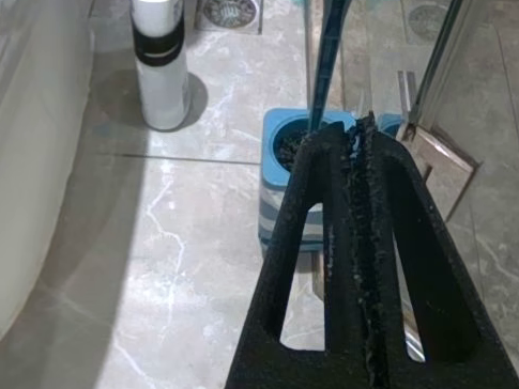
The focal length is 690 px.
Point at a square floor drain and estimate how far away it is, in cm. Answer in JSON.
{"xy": [230, 2], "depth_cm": 102.4}
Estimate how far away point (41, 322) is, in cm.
74.5
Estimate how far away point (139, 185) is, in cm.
84.6
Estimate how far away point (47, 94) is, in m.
0.736
